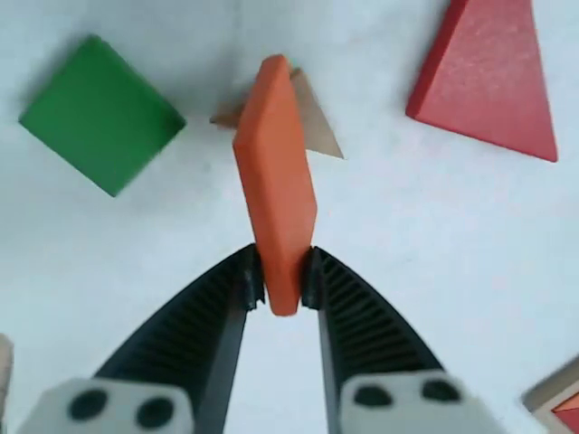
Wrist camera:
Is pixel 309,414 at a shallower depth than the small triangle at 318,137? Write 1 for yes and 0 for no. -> 0
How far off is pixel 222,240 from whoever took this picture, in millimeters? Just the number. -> 175
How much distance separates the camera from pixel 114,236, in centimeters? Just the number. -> 17
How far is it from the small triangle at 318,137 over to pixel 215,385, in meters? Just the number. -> 0.10
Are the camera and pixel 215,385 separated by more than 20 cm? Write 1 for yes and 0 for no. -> 0
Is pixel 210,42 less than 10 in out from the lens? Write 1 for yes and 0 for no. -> 1
